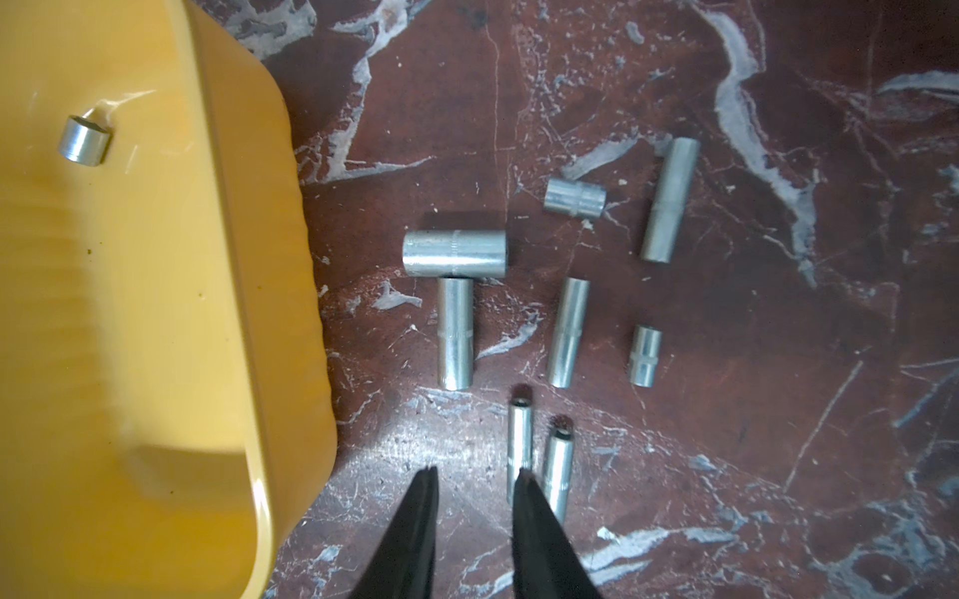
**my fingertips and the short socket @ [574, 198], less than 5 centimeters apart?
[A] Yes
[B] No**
[B] No

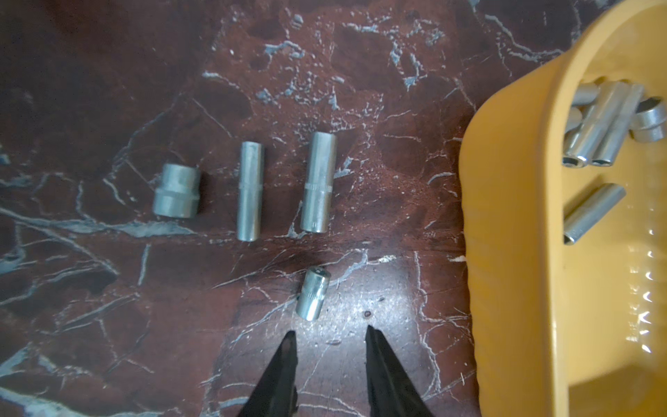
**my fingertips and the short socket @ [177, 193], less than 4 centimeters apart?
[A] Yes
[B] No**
[B] No

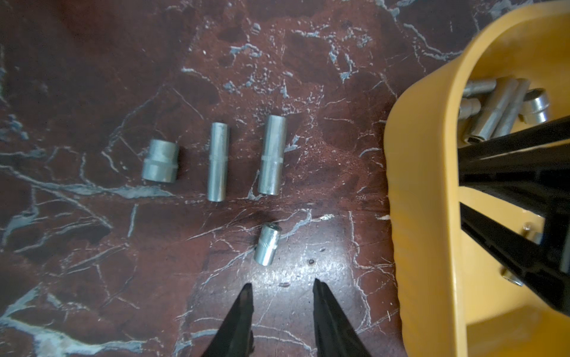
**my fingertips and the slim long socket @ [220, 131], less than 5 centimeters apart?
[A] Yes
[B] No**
[B] No

